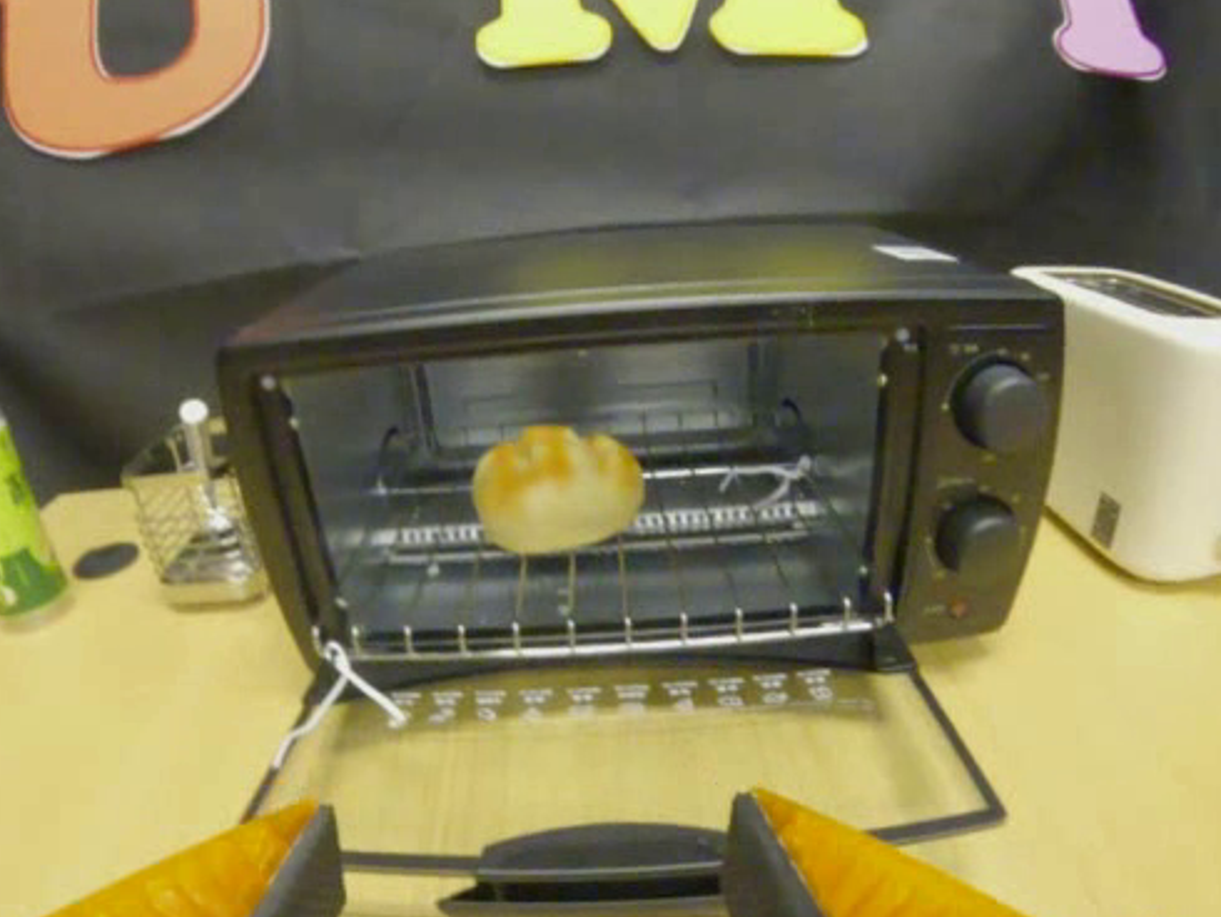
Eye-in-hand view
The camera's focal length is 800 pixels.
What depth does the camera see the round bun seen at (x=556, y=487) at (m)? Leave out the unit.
0.345
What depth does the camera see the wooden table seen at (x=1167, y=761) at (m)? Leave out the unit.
0.251
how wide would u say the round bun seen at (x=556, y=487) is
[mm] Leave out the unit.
75
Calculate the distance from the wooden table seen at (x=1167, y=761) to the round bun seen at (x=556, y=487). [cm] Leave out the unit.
31.8
